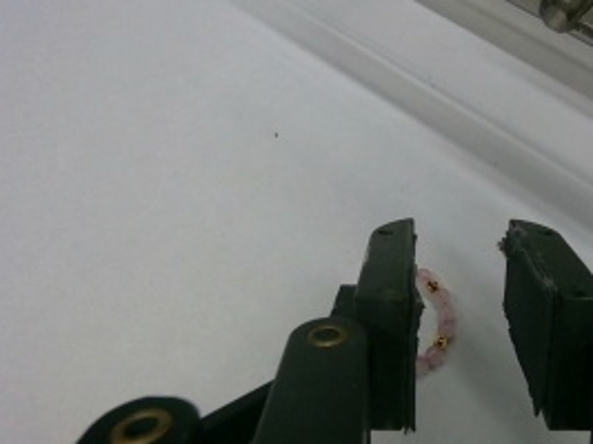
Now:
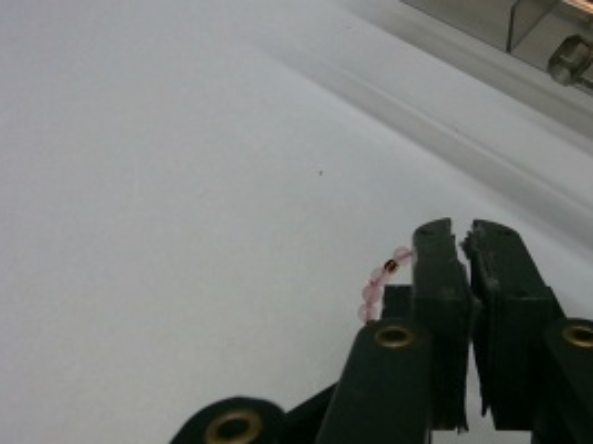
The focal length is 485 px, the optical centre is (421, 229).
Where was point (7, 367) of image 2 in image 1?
out of view
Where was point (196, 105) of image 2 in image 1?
[131, 53]
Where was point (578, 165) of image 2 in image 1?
[572, 127]
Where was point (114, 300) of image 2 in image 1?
[35, 285]
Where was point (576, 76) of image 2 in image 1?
[574, 21]
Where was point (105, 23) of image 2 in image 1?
out of view
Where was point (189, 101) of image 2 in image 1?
[124, 48]
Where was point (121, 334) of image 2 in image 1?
[43, 324]
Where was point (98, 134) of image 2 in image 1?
[15, 87]
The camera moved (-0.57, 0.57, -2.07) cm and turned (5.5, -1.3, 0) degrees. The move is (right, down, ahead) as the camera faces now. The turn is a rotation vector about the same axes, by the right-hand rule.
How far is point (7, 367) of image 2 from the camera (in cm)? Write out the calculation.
Same point in image 1: out of view, so can't triangulate
Estimated depth ≈ 14.6 cm
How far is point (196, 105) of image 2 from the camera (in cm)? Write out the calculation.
Same point in image 1: (131, 53)
Lens distortion: small
With the camera's turn undone = (131, 53) rotated by (-5.5, 1.3, 0) degrees = (154, 106)
Shift in x = 154 - 196 = -42 px
Pixels from centre = 154 - 421 = -267 px
Depth = (focal length * move right - pixels from centre * move ahead) / shift = (485 * (-0.57) - (-267) * (-2.07)) / (-42) = (-276.45 - 552.69) / (-42) = -829.14 / (-42) = 19.7 cm
